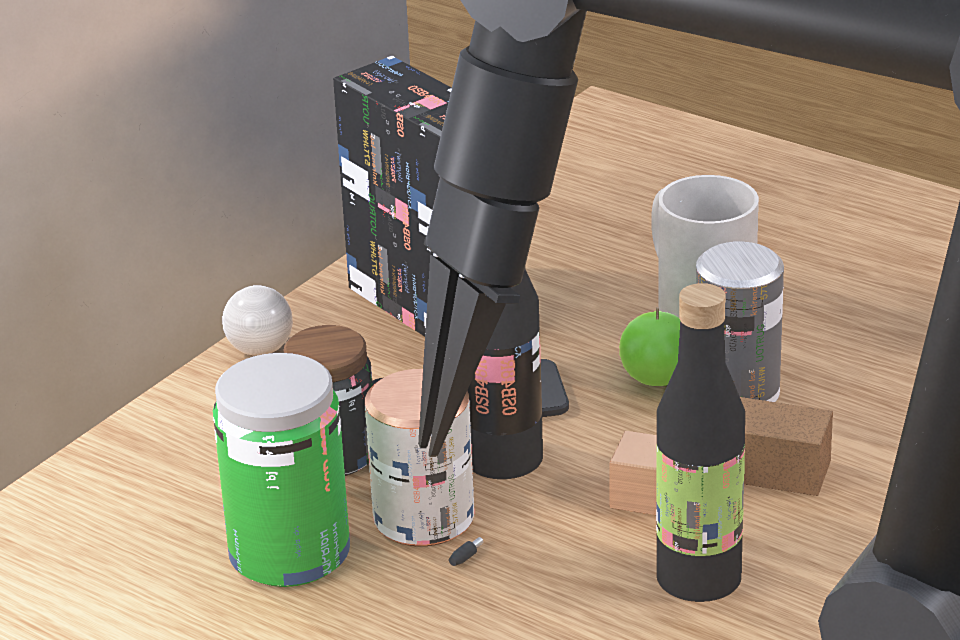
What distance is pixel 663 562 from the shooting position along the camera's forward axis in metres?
1.731

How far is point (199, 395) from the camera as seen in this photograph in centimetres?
197.6

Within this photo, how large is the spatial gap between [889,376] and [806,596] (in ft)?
0.954

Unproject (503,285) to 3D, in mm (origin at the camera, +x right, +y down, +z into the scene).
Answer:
(14, -21, 1494)

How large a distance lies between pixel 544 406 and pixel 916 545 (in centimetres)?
61.3

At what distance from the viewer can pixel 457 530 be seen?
1796 millimetres

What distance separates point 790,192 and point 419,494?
604mm

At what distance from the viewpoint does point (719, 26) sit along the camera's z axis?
1.331m

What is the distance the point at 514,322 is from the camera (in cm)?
179.4

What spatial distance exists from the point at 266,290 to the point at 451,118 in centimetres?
55.3

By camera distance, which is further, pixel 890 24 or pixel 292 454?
pixel 292 454

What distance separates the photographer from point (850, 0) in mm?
1254

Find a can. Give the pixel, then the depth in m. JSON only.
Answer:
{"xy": [749, 313], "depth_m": 1.871}

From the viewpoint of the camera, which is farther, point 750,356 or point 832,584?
point 750,356

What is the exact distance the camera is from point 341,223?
254.8 cm

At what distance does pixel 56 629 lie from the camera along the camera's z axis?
5.678 feet

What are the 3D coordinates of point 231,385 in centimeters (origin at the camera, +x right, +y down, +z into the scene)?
(-17.1, 4.5, 171.6)
